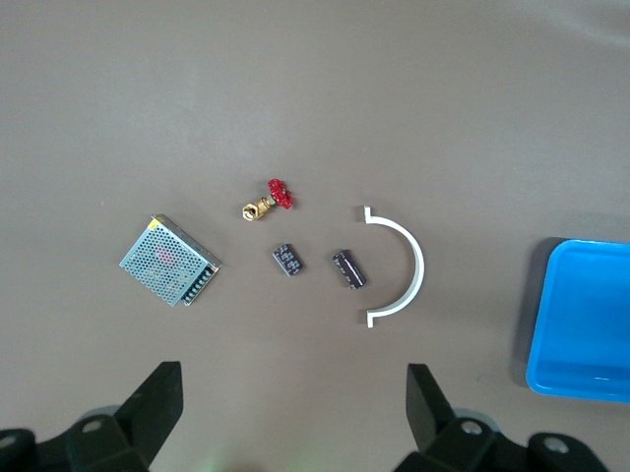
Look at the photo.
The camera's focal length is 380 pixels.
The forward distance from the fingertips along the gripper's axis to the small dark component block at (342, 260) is 0.442 m.
